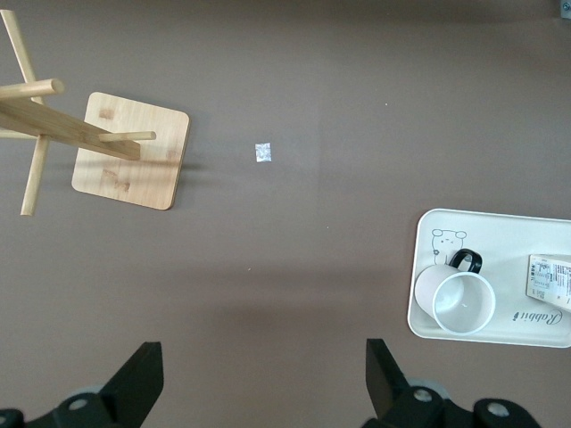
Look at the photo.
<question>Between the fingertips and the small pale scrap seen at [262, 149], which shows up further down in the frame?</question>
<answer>The fingertips are further down in the frame.</answer>
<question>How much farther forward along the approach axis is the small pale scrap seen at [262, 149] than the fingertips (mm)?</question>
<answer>416 mm.</answer>
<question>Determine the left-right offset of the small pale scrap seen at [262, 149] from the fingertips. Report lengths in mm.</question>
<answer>I'd say 32 mm left.</answer>
